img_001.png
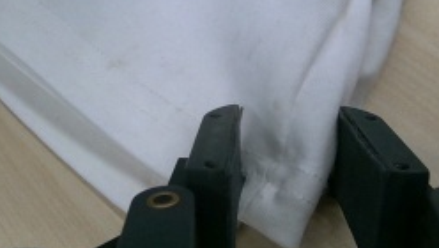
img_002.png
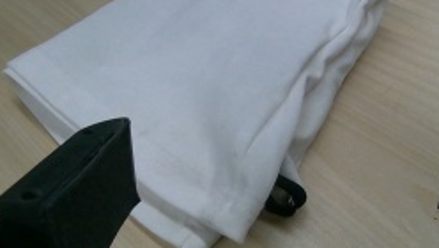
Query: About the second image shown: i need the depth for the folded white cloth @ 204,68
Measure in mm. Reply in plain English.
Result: 213 millimeters.
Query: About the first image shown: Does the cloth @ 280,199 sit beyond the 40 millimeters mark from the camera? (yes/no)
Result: Yes
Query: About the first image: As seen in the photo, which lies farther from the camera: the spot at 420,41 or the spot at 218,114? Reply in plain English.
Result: The spot at 420,41 is further.
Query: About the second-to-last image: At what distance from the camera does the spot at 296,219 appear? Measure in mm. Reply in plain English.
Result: Somewhere near 90 millimeters.
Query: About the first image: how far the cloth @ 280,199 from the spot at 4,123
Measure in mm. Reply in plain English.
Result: Just about 105 millimeters.
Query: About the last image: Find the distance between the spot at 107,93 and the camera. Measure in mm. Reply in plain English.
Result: I'd say 219 millimeters.
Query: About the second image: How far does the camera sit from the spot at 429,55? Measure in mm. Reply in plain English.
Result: Roughly 223 millimeters from the viewpoint.
